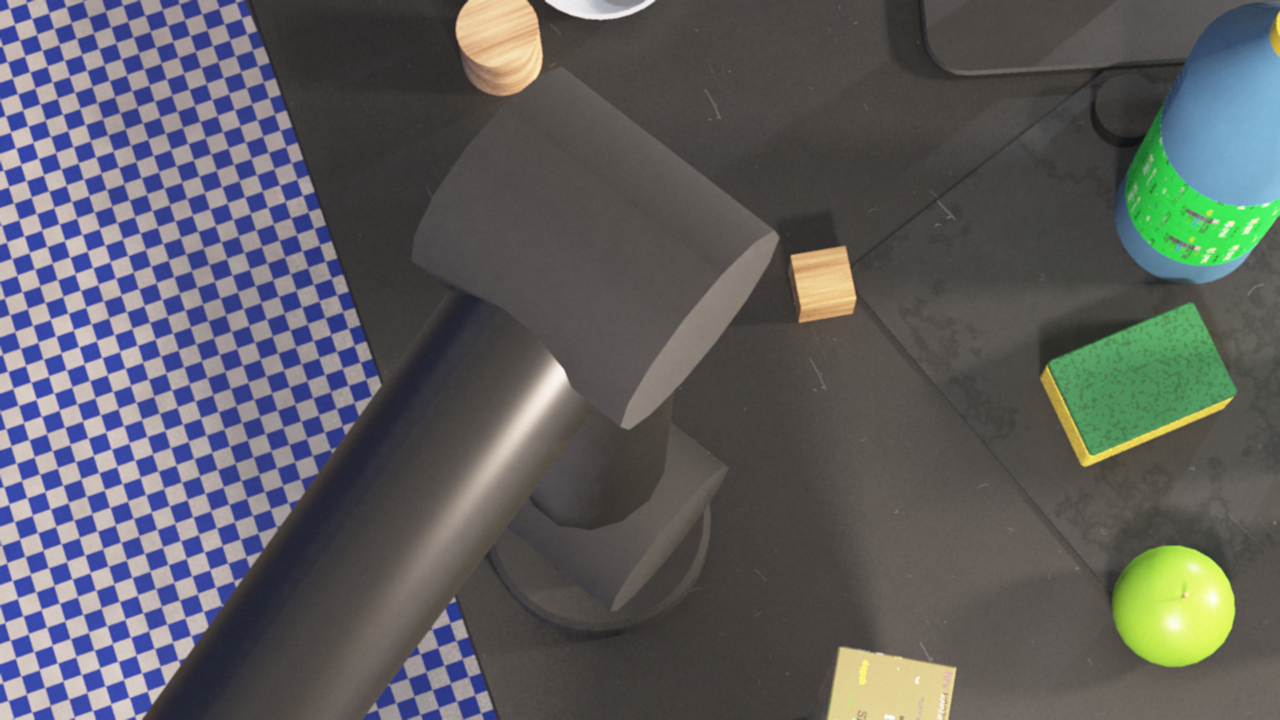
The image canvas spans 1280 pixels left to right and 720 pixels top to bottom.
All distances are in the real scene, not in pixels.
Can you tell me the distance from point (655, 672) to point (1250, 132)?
464 mm

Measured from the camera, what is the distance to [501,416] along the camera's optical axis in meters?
1.032

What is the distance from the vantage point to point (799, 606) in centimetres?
154.2

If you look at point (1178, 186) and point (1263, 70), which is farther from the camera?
point (1178, 186)

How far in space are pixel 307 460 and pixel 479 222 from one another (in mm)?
1355

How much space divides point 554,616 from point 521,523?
141 millimetres

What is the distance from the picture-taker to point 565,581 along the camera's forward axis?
1.512 metres

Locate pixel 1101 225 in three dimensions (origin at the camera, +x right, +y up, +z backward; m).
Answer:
(0.279, 0.081, -1.594)

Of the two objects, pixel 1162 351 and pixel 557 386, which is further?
pixel 1162 351

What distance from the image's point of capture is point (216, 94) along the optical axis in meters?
2.422

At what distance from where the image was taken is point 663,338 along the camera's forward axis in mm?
994

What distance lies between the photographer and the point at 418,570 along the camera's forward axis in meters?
1.056

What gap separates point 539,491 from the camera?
4.355 feet

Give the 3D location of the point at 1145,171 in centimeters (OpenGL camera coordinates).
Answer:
(28.6, 10.7, -149.4)

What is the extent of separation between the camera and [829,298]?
5.096ft

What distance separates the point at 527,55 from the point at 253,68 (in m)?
0.903

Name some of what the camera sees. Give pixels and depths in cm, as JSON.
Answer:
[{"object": "sponge", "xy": [1137, 384], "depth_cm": 153.2}, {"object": "cap", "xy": [1125, 110], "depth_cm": 159.1}]

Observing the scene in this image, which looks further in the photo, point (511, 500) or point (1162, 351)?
point (1162, 351)
